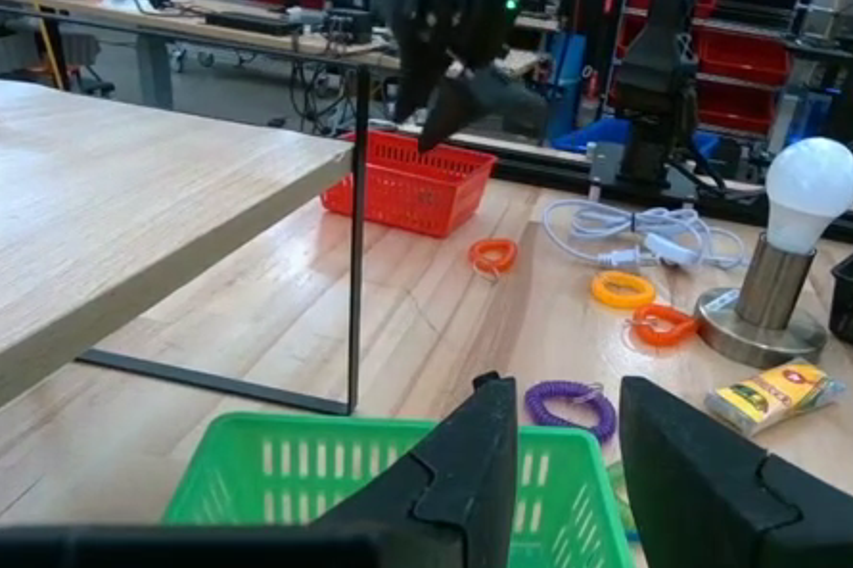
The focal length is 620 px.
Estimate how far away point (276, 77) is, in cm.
354.0
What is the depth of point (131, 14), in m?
1.991
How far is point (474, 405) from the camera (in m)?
0.093
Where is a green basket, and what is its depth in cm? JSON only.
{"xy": [276, 465], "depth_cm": 25.1}
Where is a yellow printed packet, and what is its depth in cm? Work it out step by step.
Location: (792, 388)
Edge pixels: (765, 370), (785, 418)
Size in pixels = √((785 - 765)² + (418 - 370)²) = 52 px
Physical size ≈ 3.4 cm
Distance from the camera = focal length · physical size / size in pixels = 620 · 3.4 / 52 = 40.5 cm
